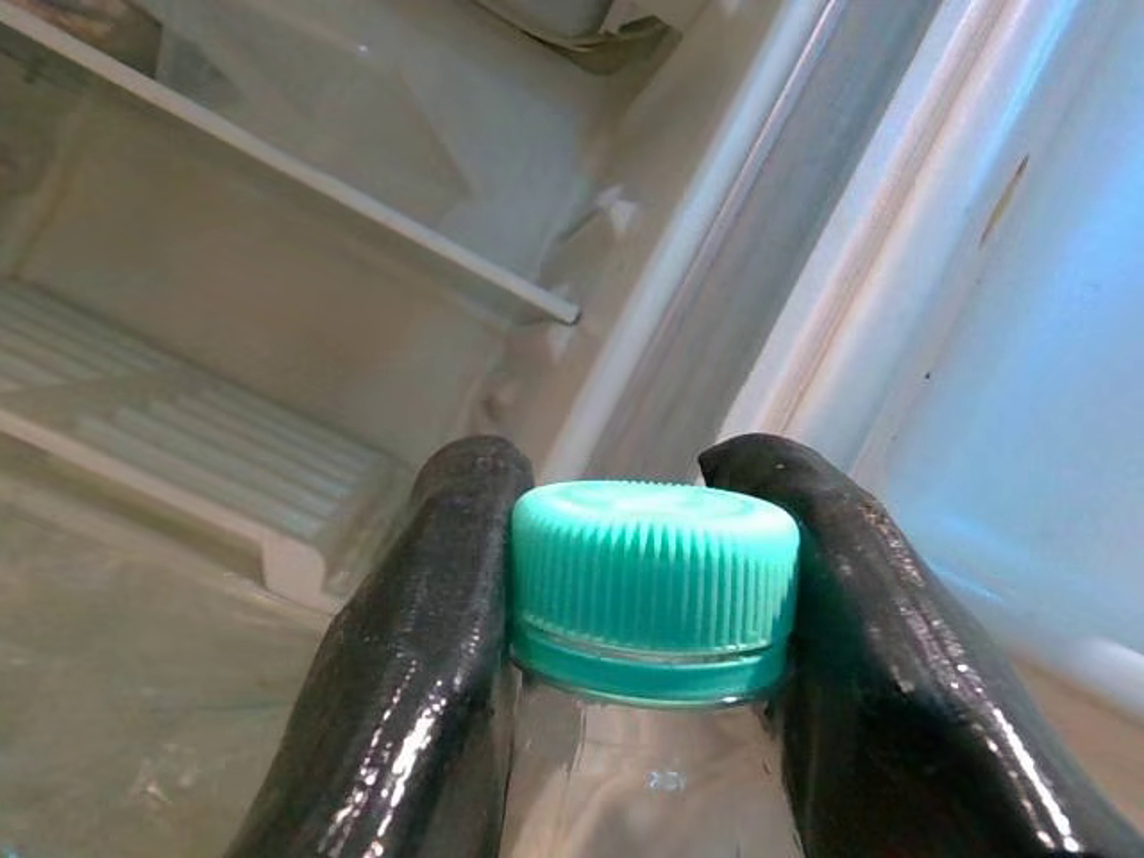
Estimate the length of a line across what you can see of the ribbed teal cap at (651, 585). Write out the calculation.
Real span ≈ 2.2 cm
Edge pixels: (643, 704), (658, 483)
Apparent span = √((658 − 643)² + (704 − 483)²) = 222 px
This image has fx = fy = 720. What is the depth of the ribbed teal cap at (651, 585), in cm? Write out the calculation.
Depth = focal length × real span / apparent span = 720 × 2.2 / 222 = 7.1 cm
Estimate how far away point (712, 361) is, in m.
0.217
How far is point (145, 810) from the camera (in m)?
0.355
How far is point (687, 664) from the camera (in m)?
0.066
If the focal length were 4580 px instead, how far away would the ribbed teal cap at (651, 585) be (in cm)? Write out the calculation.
Depth = focal length × real span / apparent span = 4580 × 2.2 / 222 = 45.4 cm
